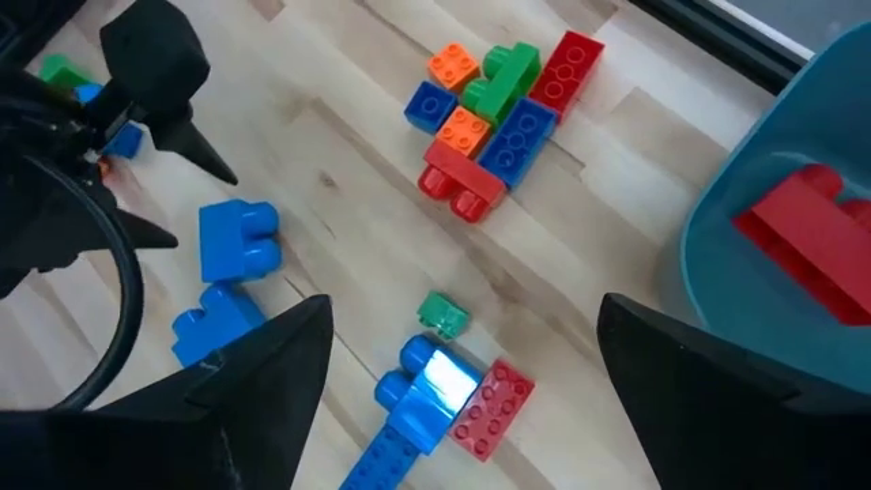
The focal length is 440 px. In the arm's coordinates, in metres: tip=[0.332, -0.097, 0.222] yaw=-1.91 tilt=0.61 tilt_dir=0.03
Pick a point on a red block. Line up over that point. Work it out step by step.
Red block: pixel (810, 245)
Where the gripper would land: (524, 328)
Offset right in the picture ~ 0.175 m
Offset up in the picture ~ 0.049 m
Picture right, in the arm's axes = (cos(yaw), sin(yaw)) = (cos(-1.91), sin(-1.91)) = (-0.333, -0.943)
Picture up, in the arm's axes = (-sin(yaw), cos(yaw)) = (0.943, -0.333)
Move = offset right * picture right + offset up * picture up = 0.175 * (-0.333, -0.943) + 0.049 * (0.943, -0.333) = (-0.012, -0.181) m
Goal = tip + move = (0.332, -0.097) + (-0.012, -0.181) = (0.320, -0.278) m
Distance to move = sqrt((-0.012)**2 + (-0.181)**2) = 0.181 m
Lined up to begin with (within 0.02 m)? 0.181 >= 0.02, so no
